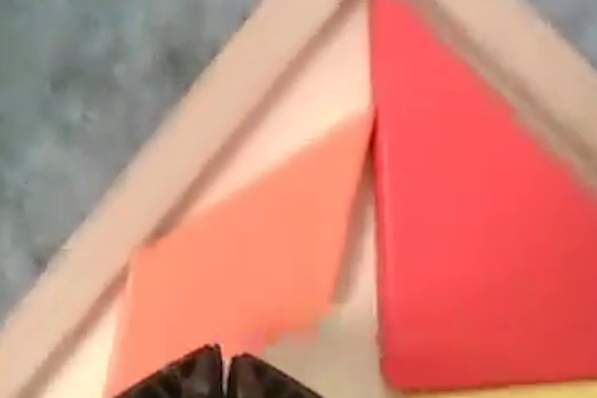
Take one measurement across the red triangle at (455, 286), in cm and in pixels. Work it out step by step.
Actual span ≈ 4.6 cm
Opposite edges: (382, 360), (570, 172)
Span in the image = √((570 − 382)² + (360 − 172)²) = 266 px
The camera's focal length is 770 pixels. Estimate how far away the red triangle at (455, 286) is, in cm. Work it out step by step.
Distance = focal length × actual span / span in the image = 770 × 4.6 / 266 = 13.3 cm
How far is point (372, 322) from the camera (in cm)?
14.3
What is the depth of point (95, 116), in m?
0.139
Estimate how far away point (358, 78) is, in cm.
13.8
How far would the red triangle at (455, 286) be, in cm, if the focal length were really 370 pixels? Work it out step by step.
Distance = focal length × actual span / span in the image = 370 × 4.6 / 266 = 6.4 cm
